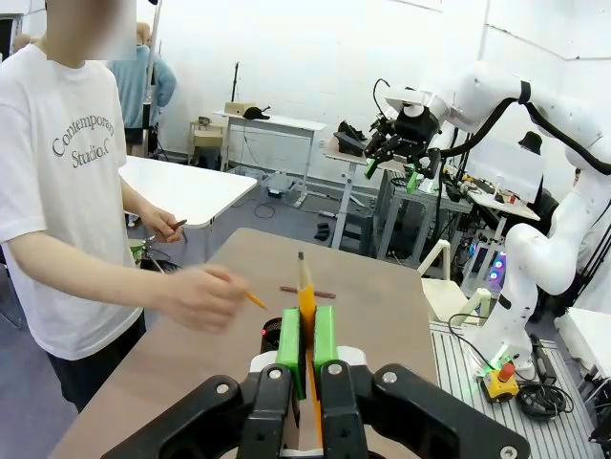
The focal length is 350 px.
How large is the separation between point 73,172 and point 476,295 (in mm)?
1193

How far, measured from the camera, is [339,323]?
771 mm

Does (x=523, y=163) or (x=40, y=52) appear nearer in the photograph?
(x=40, y=52)

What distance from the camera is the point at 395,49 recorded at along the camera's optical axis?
3.767m

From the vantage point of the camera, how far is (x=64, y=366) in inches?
25.42

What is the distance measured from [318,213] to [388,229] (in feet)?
4.241

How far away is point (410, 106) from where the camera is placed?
611mm

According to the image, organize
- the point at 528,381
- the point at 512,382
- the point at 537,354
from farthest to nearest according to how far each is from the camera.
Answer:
the point at 537,354 > the point at 528,381 > the point at 512,382

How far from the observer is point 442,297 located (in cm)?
131.5

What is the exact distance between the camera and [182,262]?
2557 millimetres

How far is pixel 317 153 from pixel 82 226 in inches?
157.49

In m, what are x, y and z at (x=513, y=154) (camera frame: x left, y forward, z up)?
(-1.608, 2.305, 0.641)

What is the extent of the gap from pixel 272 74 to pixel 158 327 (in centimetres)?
413.1

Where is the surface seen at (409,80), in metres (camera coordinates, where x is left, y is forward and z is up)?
(-1.290, 3.906, 1.954)

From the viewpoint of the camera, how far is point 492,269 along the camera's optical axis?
266.1cm

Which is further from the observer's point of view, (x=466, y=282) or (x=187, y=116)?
(x=187, y=116)

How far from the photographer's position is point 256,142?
173.94 inches
